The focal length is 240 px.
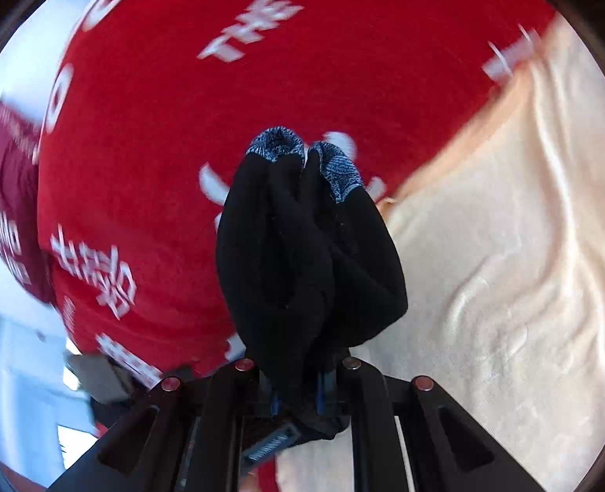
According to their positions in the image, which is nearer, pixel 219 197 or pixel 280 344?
pixel 280 344

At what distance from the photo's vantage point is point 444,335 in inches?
7.29

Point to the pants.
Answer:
(309,264)

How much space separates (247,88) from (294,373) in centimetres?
22.8

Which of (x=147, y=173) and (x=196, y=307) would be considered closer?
(x=147, y=173)

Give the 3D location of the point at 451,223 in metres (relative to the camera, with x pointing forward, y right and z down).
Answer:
(0.216, 0.154, -0.025)

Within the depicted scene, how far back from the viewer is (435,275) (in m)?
0.21

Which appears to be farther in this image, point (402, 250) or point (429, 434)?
point (402, 250)

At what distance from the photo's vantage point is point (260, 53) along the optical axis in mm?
168

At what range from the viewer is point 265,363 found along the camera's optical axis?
7.9 centimetres

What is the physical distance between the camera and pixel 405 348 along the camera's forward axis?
0.21 meters

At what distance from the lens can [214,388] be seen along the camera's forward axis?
64 millimetres

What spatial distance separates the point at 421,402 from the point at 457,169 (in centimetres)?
25.2

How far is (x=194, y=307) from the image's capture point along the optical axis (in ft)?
1.14

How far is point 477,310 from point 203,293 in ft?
1.12

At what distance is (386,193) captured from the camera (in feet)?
0.82

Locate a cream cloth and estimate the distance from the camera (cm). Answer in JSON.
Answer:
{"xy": [496, 264], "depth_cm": 16.5}

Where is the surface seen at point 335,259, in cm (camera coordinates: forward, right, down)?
(9.1, 1.3, 0.5)

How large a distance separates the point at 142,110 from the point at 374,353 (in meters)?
0.38
